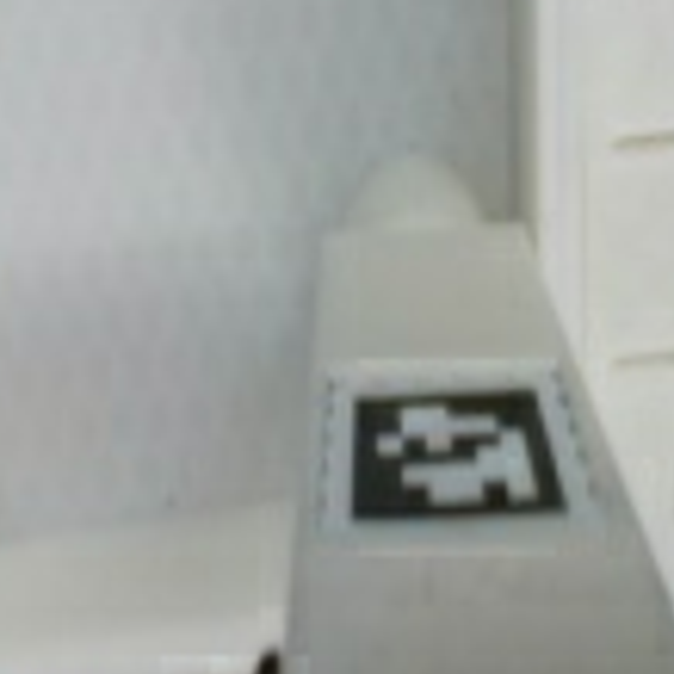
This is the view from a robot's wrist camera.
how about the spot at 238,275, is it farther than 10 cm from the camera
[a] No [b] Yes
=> [b] Yes
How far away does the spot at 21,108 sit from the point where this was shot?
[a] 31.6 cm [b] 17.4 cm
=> [b] 17.4 cm
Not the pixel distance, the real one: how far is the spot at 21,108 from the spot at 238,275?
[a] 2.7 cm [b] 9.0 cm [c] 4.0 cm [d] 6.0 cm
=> [c] 4.0 cm
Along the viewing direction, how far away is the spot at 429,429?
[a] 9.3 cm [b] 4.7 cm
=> [a] 9.3 cm
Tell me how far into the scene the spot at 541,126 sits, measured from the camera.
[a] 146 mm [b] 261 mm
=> [a] 146 mm
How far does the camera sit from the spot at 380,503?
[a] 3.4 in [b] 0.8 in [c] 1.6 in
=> [a] 3.4 in
